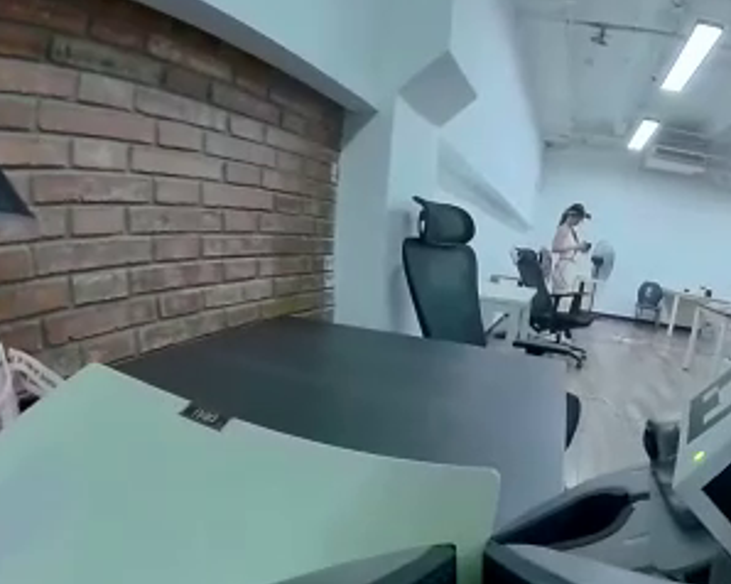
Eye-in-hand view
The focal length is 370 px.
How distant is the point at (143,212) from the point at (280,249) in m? 0.44 metres.
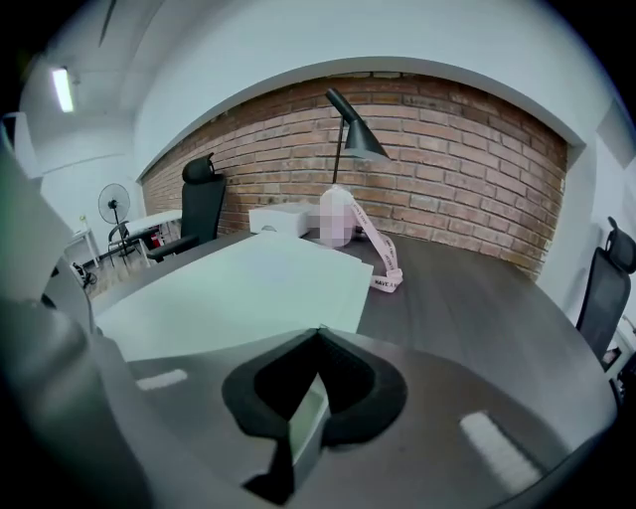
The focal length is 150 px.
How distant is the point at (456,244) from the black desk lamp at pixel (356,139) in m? 0.58 metres.
